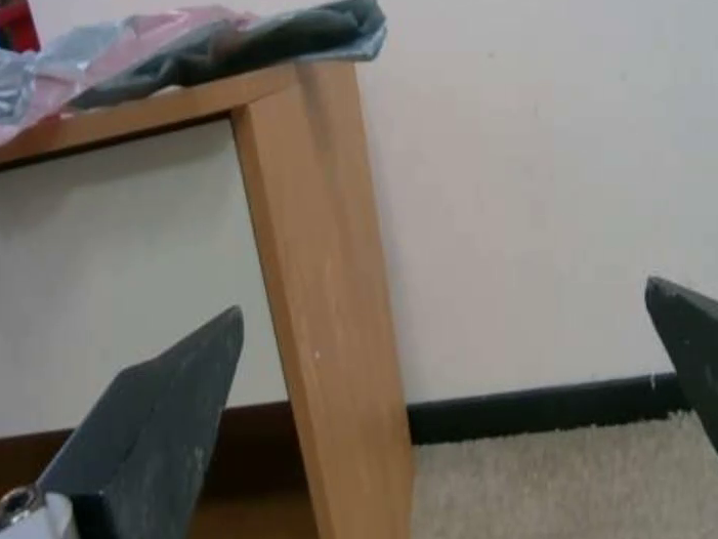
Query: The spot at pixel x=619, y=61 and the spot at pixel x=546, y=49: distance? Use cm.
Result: Close to 8.6 centimetres.
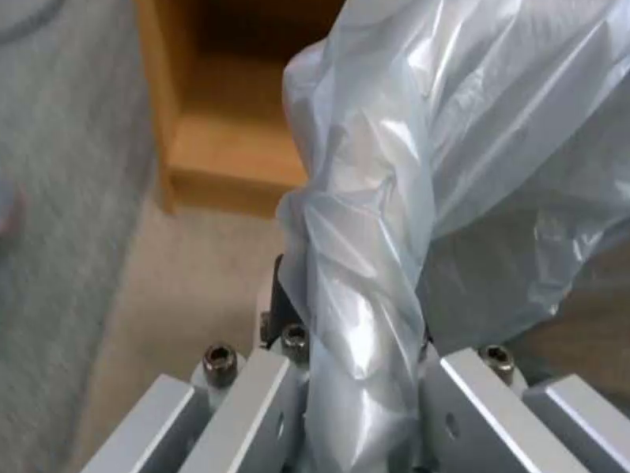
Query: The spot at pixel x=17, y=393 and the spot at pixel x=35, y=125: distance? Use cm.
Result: Close to 30.7 centimetres.
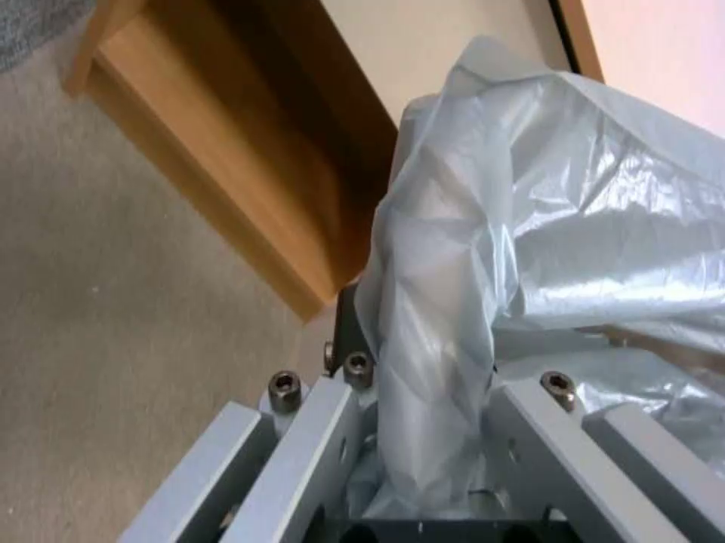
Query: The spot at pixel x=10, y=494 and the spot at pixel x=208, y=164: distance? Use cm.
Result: Close to 27.8 centimetres.
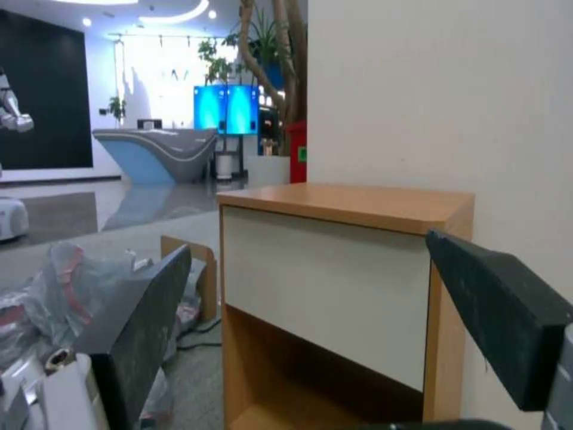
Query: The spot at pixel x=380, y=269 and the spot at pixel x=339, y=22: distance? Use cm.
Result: Close to 52.4 centimetres.
